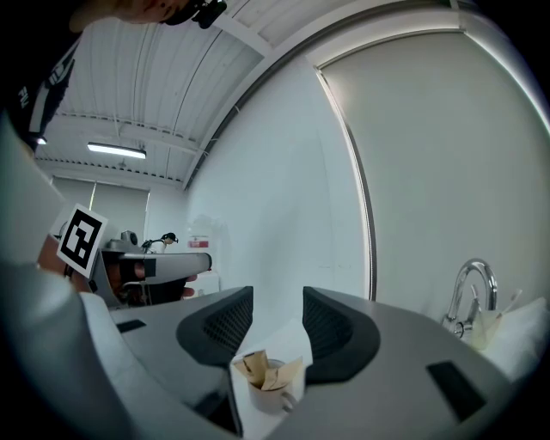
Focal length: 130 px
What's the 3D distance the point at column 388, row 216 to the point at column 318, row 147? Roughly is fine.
about 16 inches
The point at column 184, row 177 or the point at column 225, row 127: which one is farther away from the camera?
the point at column 184, row 177
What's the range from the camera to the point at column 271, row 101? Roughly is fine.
about 33 inches
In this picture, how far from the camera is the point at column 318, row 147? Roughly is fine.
about 20 inches
